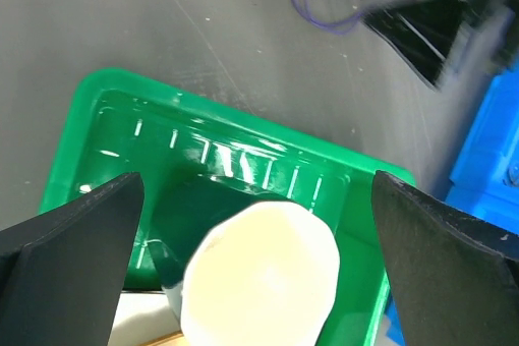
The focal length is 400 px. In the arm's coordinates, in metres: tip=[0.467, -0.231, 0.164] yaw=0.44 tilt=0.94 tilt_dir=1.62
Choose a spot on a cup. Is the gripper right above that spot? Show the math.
Cup: at (262, 278)
Spot straight below the gripper: (165, 155)
Gap right in the image ≈ 0.019 m
Gap up in the image ≈ -0.051 m
Image right, in the arm's axes = (cos(yaw), sin(yaw)) = (cos(0.44), sin(0.44)) = (0.905, 0.426)
Image up, in the arm's axes = (-sin(yaw), cos(yaw)) = (-0.426, 0.905)
Move = gap right × image right + gap up × image up = 0.019 × (0.905, 0.426) + (-0.051) × (-0.426, 0.905) = (0.039, -0.038) m
Goal = tip + move = (0.467, -0.231) + (0.039, -0.038) = (0.506, -0.269) m
Distance to move = √(0.039² + (-0.038)²) = 0.054 m
Lined up (within 0.02 m)? 0.054 ≥ 0.02, so no
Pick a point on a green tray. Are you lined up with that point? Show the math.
Green tray: at (83, 105)
Spot straight below the gripper: (165, 155)
Gap right in the image ≈ -0.054 m
Gap up in the image ≈ 0.031 m
Image right, in the arm's axes = (cos(yaw), sin(yaw)) = (cos(0.44), sin(0.44)) = (0.905, 0.426)
Image up, in the arm's axes = (-sin(yaw), cos(yaw)) = (-0.426, 0.905)
Move = gap right × image right + gap up × image up = -0.054 × (0.905, 0.426) + 0.031 × (-0.426, 0.905) = (-0.062, 0.005) m
Goal = tip + move = (0.467, -0.231) + (-0.062, 0.005) = (0.405, -0.226) m
Distance to move = √((-0.062)² + 0.005²) = 0.062 m
Lined up (within 0.02 m)? 0.062 ≥ 0.02, so no
